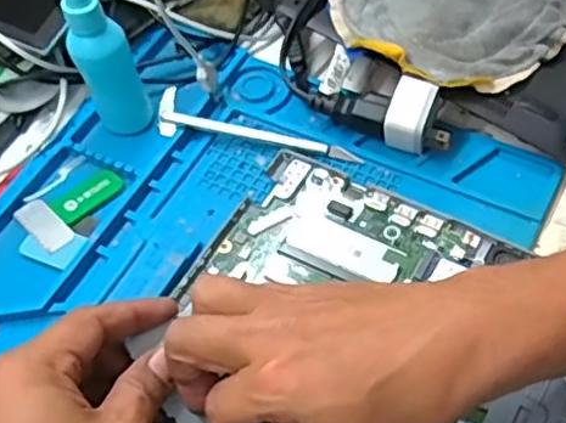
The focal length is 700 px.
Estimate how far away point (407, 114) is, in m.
0.440
